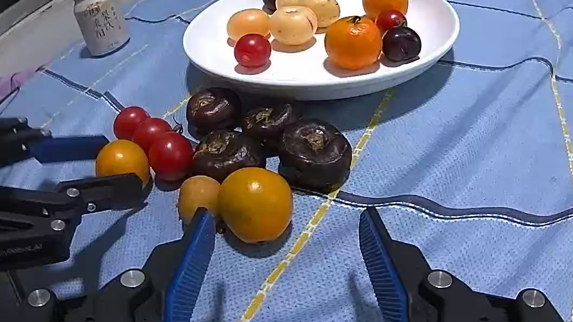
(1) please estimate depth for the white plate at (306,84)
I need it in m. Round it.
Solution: The camera sees the white plate at (306,84) at a depth of 0.20 meters.
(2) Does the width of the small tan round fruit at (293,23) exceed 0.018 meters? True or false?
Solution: true
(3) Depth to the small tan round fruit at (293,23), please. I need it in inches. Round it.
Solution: The z-distance from the camera to the small tan round fruit at (293,23) is 11 inches.
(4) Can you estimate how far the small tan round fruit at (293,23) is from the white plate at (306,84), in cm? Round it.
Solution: A string stretched from the white plate at (306,84) to the small tan round fruit at (293,23) would measure 10 centimeters.
